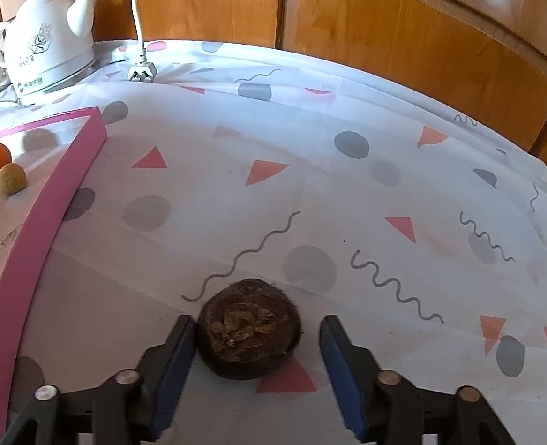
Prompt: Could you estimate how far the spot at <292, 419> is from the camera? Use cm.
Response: 10.1cm.

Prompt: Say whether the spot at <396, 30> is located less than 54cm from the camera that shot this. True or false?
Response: True.

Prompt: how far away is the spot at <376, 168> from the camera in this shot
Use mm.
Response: 220mm.

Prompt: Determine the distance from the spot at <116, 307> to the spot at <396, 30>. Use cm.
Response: 38.3cm.

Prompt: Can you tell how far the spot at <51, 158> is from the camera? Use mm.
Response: 189mm.

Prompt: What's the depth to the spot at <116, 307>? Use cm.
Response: 12.2cm.

